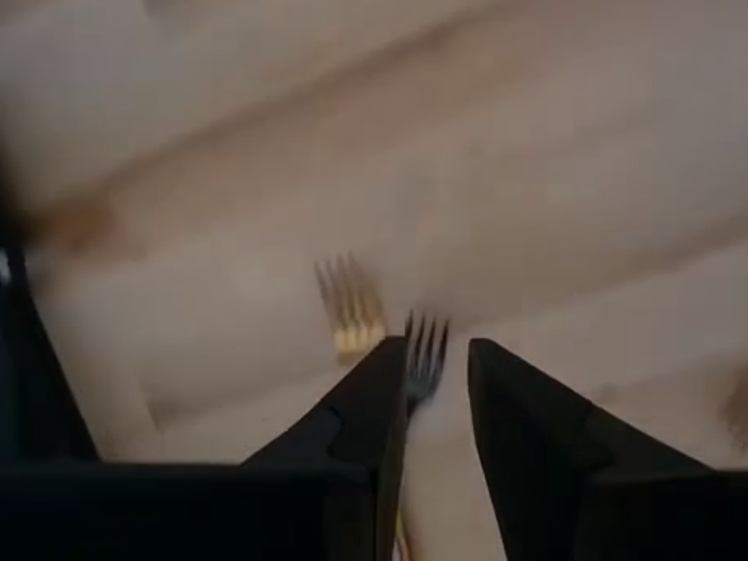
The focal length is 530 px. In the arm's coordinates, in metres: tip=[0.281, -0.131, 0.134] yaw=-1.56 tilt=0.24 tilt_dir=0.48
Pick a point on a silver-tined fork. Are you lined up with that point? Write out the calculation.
Silver-tined fork: at (425, 353)
Going straight down, the gripper lands at: (451, 271)
Error right in the picture ≈ -0.013 m
Error up in the picture ≈ -0.042 m
Picture right, in the arm's axes = (cos(yaw), sin(yaw)) = (cos(-1.56), sin(-1.56)) = (0.011, -1.000)
Picture up, in the arm's axes = (-sin(yaw), cos(yaw)) = (1.000, 0.011)
Move = error right × picture right + error up × picture up = -0.013 × (0.011, -1.000) + (-0.042) × (1.000, 0.011) = (-0.042, 0.013) m
Goal = tip + move = (0.281, -0.131) + (-0.042, 0.013) = (0.239, -0.118) m
Length of the move = √((-0.042)² + 0.013²) = 0.044 m
Lined up (within 0.02 m)? 0.044 ≥ 0.02, so no
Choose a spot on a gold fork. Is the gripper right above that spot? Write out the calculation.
Gold fork: at (347, 308)
Going straight down, the gripper lands at: (451, 271)
Error right in the picture ≈ -0.053 m
Error up in the picture ≈ -0.019 m
Picture right, in the arm's axes = (cos(yaw), sin(yaw)) = (cos(-1.56), sin(-1.56)) = (0.011, -1.000)
Picture up, in the arm's axes = (-sin(yaw), cos(yaw)) = (1.000, 0.011)
Move = error right × picture right + error up × picture up = -0.053 × (0.011, -1.000) + (-0.019) × (1.000, 0.011) = (-0.020, 0.053) m
Goal = tip + move = (0.281, -0.131) + (-0.020, 0.053) = (0.261, -0.078) m
Length of the move = √((-0.020)² + 0.053²) = 0.057 m
Lined up (within 0.02 m)? 0.057 ≥ 0.02, so no
